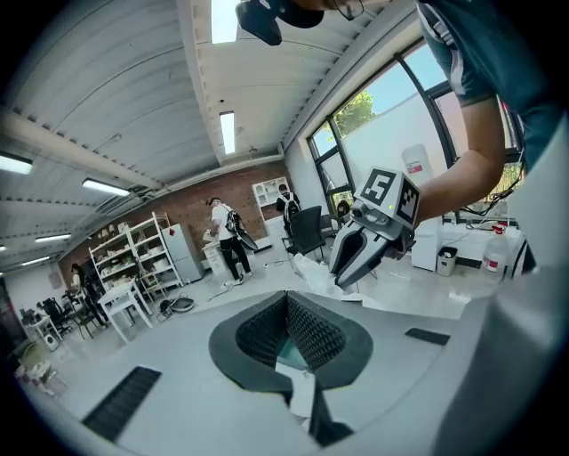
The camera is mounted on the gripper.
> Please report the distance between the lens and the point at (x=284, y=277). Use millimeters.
2511 millimeters.
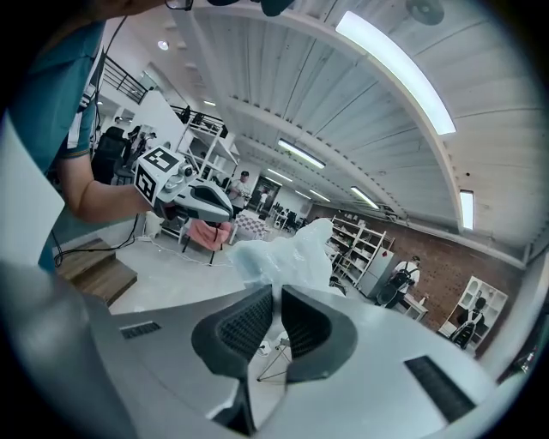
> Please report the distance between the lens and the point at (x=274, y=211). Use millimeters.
6833 millimeters.
